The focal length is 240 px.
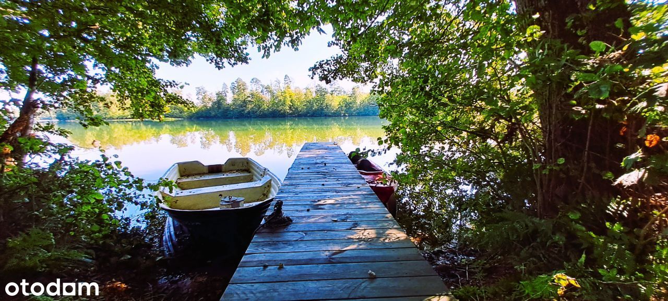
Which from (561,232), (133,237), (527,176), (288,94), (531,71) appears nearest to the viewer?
(531,71)

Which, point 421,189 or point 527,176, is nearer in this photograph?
point 527,176

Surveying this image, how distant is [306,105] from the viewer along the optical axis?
49594 millimetres

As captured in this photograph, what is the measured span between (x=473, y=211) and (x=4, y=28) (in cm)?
487

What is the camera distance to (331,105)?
50.1 m

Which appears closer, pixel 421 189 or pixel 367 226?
pixel 367 226

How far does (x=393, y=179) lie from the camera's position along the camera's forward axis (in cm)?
317

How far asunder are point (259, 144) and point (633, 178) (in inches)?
668

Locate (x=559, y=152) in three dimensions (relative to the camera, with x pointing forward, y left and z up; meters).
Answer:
(2.13, -2.02, -0.02)

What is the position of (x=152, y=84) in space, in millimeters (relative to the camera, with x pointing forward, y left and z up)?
(4125, 3143, 1139)

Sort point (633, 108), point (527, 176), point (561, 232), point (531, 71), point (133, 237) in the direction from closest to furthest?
point (633, 108) → point (531, 71) → point (561, 232) → point (527, 176) → point (133, 237)

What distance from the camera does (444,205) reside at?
3.90m

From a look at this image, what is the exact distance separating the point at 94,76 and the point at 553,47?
5.56 m

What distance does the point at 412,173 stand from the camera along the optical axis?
3.05 metres

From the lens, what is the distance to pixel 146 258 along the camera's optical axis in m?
3.95

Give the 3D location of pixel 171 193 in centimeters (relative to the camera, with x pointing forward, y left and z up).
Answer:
(449, 307, -81)

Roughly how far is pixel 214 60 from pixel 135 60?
6.78 feet

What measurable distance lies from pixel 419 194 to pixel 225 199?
354cm

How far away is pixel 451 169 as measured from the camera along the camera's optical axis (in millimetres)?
2967

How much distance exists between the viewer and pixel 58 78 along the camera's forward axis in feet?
9.81

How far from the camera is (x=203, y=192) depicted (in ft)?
15.1

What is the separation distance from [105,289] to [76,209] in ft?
3.62

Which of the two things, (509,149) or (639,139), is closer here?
(639,139)
